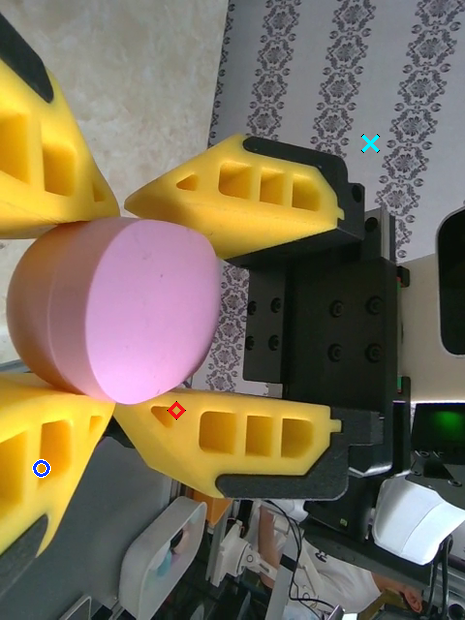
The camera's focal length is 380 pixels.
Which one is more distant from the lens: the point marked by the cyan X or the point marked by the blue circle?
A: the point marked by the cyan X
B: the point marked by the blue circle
A
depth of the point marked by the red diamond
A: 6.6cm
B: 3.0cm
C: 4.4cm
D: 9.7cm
D
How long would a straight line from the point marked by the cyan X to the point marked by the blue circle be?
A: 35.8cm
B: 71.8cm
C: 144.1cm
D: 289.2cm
B
